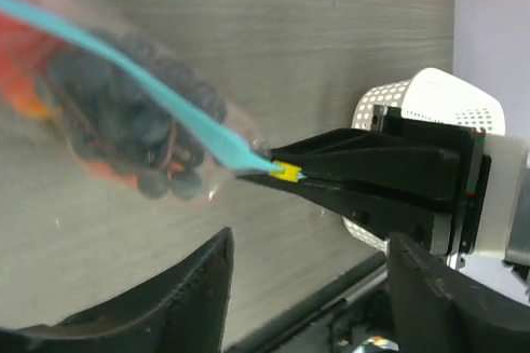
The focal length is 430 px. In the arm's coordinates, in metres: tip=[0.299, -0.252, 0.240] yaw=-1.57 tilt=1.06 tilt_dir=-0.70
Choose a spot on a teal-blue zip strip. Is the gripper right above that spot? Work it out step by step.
Teal-blue zip strip: pixel (220, 139)
Where the gripper would land: (72, 177)
Offset right in the image ≈ 0.008 m
Offset up in the image ≈ 0.031 m
Image right, in the arm's axes = (cos(yaw), sin(yaw)) = (cos(-1.57), sin(-1.57)) = (0.001, -1.000)
Image up, in the arm's axes = (-sin(yaw), cos(yaw)) = (1.000, 0.001)
Move = offset right × image right + offset up × image up = 0.008 × (0.001, -1.000) + 0.031 × (1.000, 0.001) = (0.031, -0.008) m
New position = tip + move = (0.299, -0.252) + (0.031, -0.008) = (0.330, -0.260) m
Length of the move = √(0.031² + (-0.008)²) = 0.032 m
Lined up (within 0.02 m)? 0.032 ≥ 0.02, so no
